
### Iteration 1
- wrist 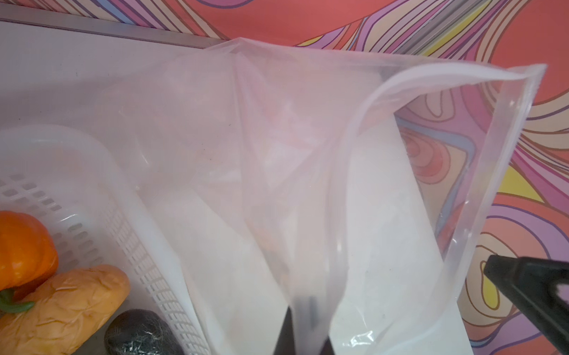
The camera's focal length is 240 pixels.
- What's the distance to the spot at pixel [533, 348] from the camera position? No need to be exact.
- I'd say 413mm.

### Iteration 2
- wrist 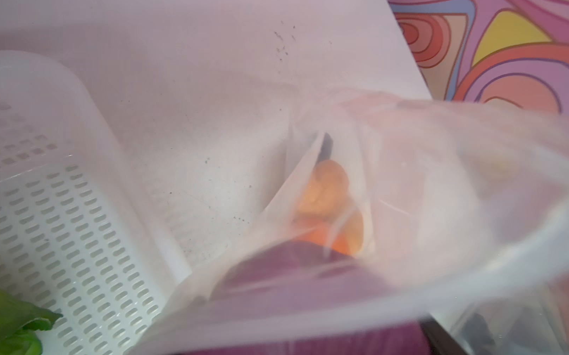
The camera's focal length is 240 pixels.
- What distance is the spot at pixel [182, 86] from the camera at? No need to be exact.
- Estimated at 324mm.
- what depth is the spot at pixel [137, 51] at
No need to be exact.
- Roughly 315mm from the viewpoint.
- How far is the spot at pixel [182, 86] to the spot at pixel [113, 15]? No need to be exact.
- 113mm or so.
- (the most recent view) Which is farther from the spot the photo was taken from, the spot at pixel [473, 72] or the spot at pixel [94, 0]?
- The spot at pixel [473, 72] lies farther out.
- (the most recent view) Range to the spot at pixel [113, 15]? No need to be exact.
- That's 315mm.
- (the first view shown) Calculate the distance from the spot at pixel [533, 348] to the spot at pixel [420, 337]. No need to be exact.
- Somewhere around 234mm.
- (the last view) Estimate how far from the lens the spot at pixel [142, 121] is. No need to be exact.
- Its depth is about 299mm.
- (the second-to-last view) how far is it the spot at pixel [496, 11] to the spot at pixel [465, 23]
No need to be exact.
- approx 52mm
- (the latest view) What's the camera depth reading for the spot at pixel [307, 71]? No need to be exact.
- Roughly 398mm.
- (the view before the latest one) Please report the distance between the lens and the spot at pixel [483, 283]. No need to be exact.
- It's roughly 476mm from the lens.
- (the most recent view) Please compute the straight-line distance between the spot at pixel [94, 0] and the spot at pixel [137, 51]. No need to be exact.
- Roughly 75mm in a straight line.
